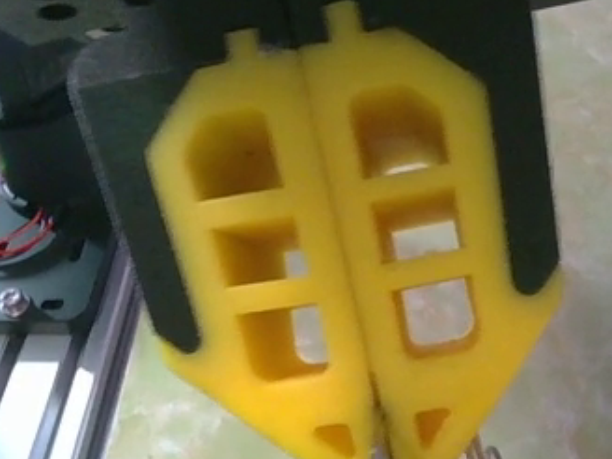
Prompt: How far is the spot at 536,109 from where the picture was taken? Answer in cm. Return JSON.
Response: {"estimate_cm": 8.1}

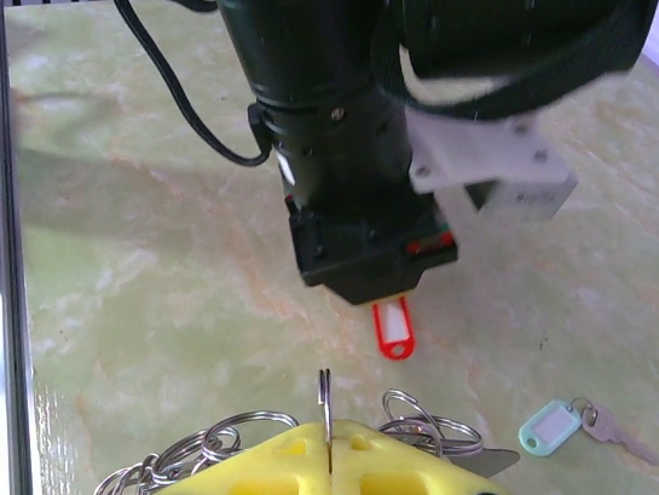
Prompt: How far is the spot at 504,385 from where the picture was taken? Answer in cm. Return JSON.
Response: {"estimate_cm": 32.1}

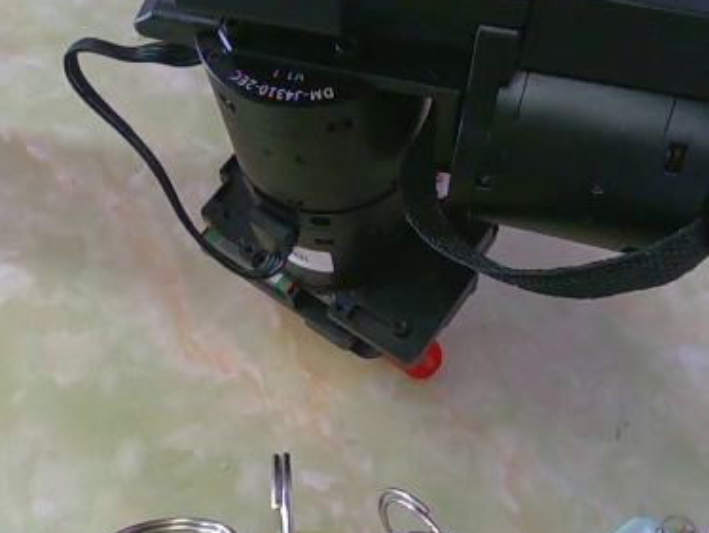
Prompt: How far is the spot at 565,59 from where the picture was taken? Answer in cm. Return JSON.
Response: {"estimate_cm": 15.4}

